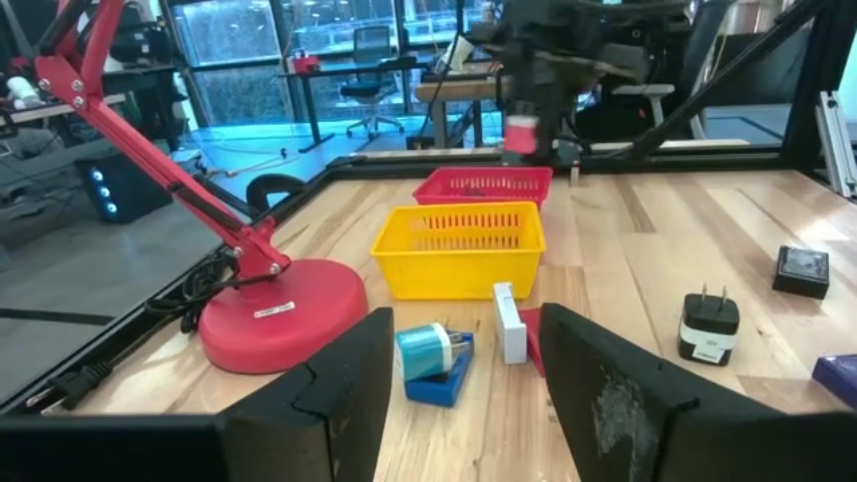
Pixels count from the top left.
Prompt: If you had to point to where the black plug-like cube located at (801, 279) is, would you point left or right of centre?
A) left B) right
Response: B

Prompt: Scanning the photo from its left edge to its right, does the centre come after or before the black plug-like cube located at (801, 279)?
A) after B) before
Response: B

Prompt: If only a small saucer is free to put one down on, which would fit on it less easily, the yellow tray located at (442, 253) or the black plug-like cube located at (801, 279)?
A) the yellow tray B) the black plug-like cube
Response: A

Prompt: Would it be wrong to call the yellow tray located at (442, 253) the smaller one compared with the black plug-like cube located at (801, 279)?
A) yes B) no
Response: A

